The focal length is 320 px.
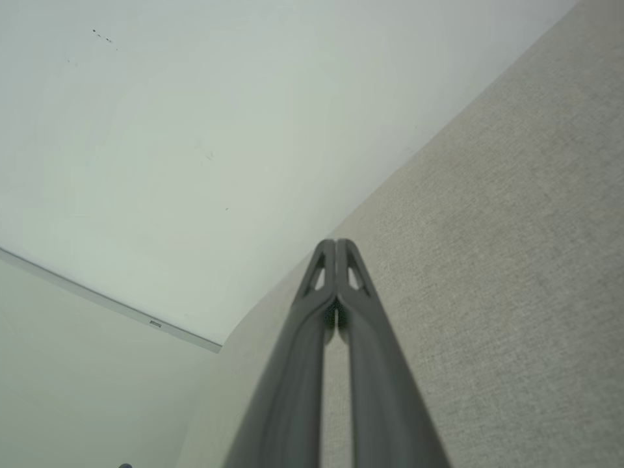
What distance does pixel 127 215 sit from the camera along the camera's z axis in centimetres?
83.5

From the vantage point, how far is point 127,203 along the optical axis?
809 millimetres

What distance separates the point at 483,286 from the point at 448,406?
82mm

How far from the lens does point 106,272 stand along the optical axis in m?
1.00

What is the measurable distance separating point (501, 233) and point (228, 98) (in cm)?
54.5

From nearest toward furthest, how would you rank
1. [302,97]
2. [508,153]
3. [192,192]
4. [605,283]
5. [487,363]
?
[605,283] < [487,363] < [508,153] < [302,97] < [192,192]

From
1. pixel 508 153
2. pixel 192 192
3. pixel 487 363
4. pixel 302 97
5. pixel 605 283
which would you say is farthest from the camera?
pixel 192 192

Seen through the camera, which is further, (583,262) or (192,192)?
(192,192)

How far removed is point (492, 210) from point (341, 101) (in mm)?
410

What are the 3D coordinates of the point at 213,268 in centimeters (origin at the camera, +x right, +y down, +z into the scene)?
(-27.5, 9.5, 91.4)

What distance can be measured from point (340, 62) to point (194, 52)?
0.851 ft

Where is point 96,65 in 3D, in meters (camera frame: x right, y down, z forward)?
(-0.403, -0.316, 0.603)

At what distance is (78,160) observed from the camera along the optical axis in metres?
0.75

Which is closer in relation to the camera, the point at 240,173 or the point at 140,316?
the point at 240,173

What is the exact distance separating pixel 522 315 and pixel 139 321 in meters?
1.21

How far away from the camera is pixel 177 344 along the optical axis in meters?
1.16

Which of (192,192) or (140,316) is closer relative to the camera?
(192,192)

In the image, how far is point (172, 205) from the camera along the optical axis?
0.79 meters

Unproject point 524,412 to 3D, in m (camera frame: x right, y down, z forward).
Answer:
(0.111, 0.094, 0.157)

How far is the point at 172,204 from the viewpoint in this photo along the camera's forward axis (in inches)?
31.10

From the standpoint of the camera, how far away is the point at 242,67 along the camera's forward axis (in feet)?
1.86

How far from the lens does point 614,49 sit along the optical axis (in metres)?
0.22

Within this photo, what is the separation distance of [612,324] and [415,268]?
15.5 centimetres
